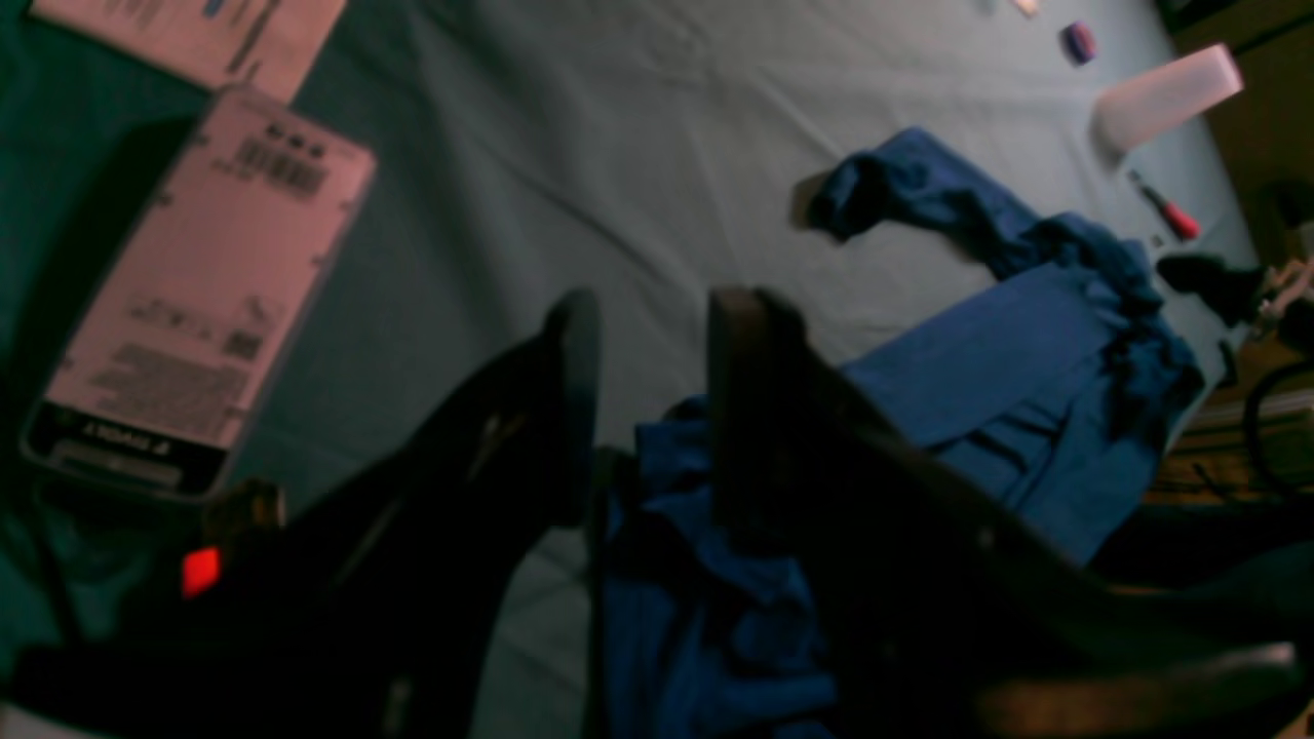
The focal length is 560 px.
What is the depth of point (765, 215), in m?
0.33
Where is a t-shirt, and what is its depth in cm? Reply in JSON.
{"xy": [1028, 380], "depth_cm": 42.8}
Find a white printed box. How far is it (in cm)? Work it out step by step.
Location: (207, 298)
Edge pixels: (110, 482), (293, 113)
Size in the image = √((293 - 110)² + (482 - 113)²) = 412 px
Real size ≈ 12.7 cm
Distance from the camera = focal length · real size / size in the image = 560 · 12.7 / 412 = 17.3 cm
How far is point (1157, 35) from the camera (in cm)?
93.1
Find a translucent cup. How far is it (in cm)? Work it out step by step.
Location: (1164, 95)
Edge pixels: (1149, 69), (1179, 125)
Size in the image = √((1179 - 1149)² + (125 - 69)²) = 64 px
Real size ≈ 7.2 cm
Distance from the camera = focal length · real size / size in the image = 560 · 7.2 / 64 = 63.0 cm
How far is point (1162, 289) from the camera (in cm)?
64.2
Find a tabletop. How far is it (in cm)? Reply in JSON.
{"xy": [618, 153], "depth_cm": 28.0}
